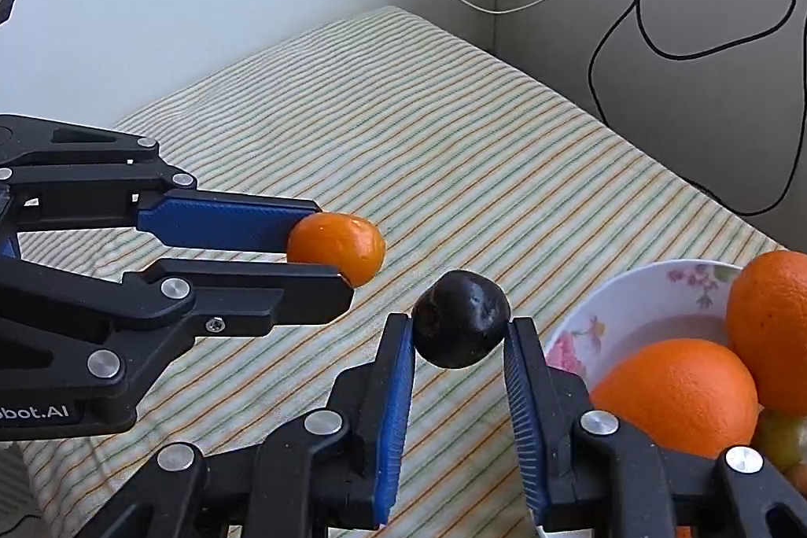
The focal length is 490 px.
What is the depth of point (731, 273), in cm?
21.6
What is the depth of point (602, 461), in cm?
7.1
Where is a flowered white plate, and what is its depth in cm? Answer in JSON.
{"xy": [676, 299], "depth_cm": 21.7}
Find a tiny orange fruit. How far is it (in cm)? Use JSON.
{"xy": [326, 238], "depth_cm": 13.3}
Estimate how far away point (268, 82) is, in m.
0.384
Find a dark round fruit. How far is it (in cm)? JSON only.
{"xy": [461, 316], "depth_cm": 11.1}
